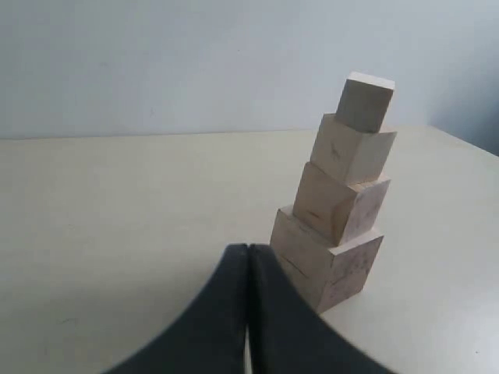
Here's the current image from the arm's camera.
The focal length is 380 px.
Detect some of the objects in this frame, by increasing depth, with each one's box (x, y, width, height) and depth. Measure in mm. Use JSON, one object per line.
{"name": "wooden block", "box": [336, 72, 59, 60], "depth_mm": 320}
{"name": "wooden block", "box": [310, 114, 87, 71], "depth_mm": 334}
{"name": "wooden block", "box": [293, 162, 97, 83], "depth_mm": 354}
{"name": "wooden block", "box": [270, 206, 113, 106], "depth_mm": 358}

